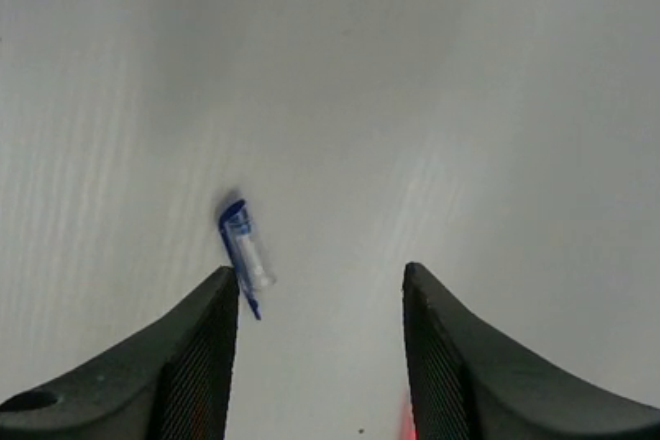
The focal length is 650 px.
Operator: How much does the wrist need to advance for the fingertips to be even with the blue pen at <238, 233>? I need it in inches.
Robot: ~2.4 in
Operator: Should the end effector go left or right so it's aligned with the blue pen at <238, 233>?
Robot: Left
